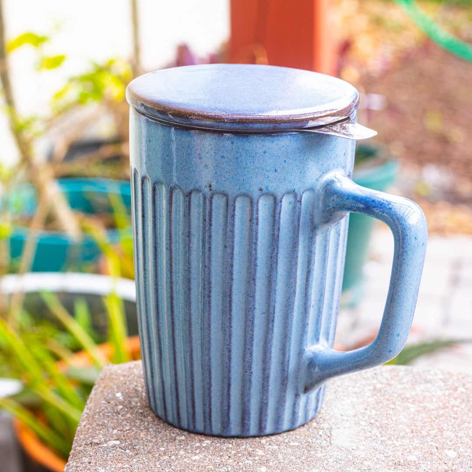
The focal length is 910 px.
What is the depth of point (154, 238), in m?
0.377
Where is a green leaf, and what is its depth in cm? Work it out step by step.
Position in the image: (74, 327)
Opposite edges: (43, 291), (104, 364)
Span in the image = √((104 − 43)² + (364 − 291)²) = 95 px
True span ≈ 6.9 cm
Depth = focal length × true span ÷ span in the image = 910 × 6.9 ÷ 95 = 66.1 cm
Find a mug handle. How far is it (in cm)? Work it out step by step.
Position in the image: (399, 285)
Opposite edges: (361, 369), (387, 195)
Span in the image = √((387 − 361)² + (369 − 195)²) = 176 px
True span ≈ 7.0 cm
Depth = focal length × true span ÷ span in the image = 910 × 7.0 ÷ 176 = 36.2 cm
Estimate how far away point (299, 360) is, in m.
0.391
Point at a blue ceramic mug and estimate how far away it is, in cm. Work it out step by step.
Position in the image: (251, 242)
Opposite edges: (246, 67), (260, 432)
Span in the image = √((260 − 246)² + (432 − 67)²) = 365 px
True span ≈ 14.8 cm
Depth = focal length × true span ÷ span in the image = 910 × 14.8 ÷ 365 = 36.9 cm
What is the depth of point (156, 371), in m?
0.405
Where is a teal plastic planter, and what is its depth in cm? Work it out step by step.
Position in the image: (364, 223)
Opposite edges: (345, 303), (378, 149)
Span in the image = √((378 − 345)² + (303 − 149)²) = 157 px
True span ≈ 15.7 cm
Depth = focal length × true span ÷ span in the image = 910 × 15.7 ÷ 157 = 91.0 cm
